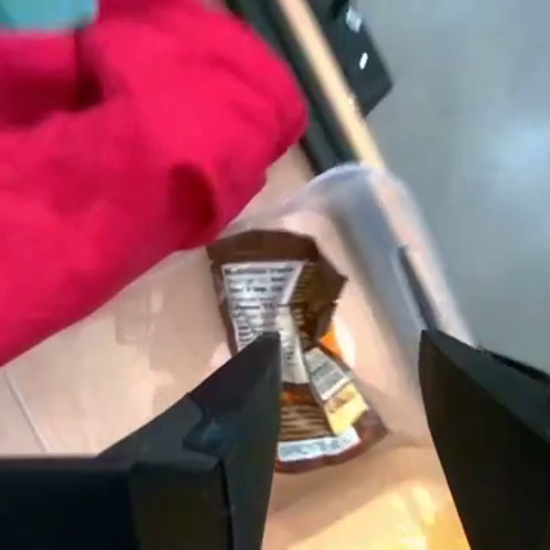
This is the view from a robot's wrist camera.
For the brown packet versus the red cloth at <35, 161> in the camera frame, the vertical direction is down.
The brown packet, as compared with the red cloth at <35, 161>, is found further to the right in the image.
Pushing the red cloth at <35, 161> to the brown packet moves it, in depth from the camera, farther
